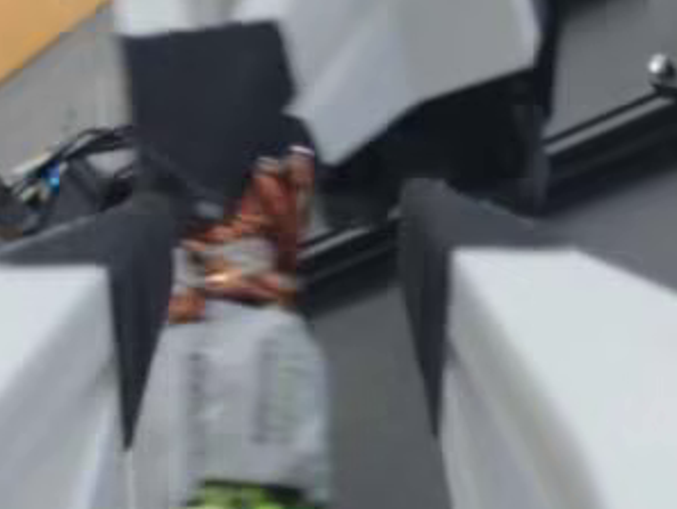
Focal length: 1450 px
Q1. How far is point (x=673, y=131) from where the picture was taken? (in cm) Leave out the unit.
A1. 66.9

Q2. Quick one: depth of point (x=361, y=443)? (in cm) Leave out the unit.
A2. 62.9

Q3. Judging from the image, how far is point (x=669, y=217) from point (x=361, y=443)? (in cm) Leave out the unit.
A3. 16.2

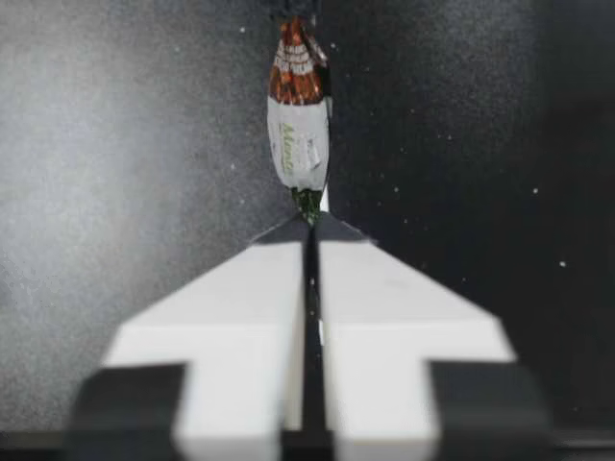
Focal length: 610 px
Q4. How far is point (x=579, y=124) from where the picture was taken? (in cm) Leave out the unit.
A4. 33.7

Q5. Quick one: depth of point (x=71, y=310)? (in cm) Leave out the unit.
A5. 35.1

Q6. Judging from the image, how far is point (x=585, y=26) from point (x=345, y=58)? (in cm) Leave out the unit.
A6. 13.4

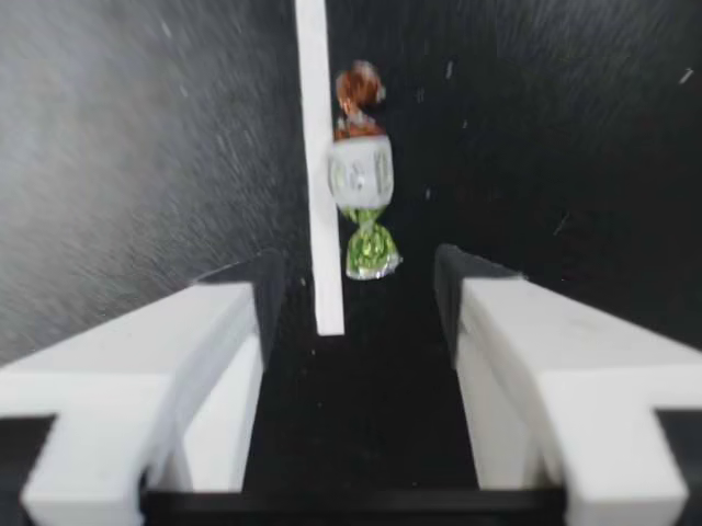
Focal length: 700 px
Q7. How far is point (x=108, y=25) from where the picture was taken? (in cm) Leave out the unit.
A7. 22.6

Q8. Quick one: depth of the white strip at (x=316, y=164)? (in cm) Leave out the unit.
A8. 22.3

Q9. Judging from the image, how far is point (x=108, y=25) from the white strip at (x=316, y=164)? (in cm) Leave out the unit.
A9. 8.2

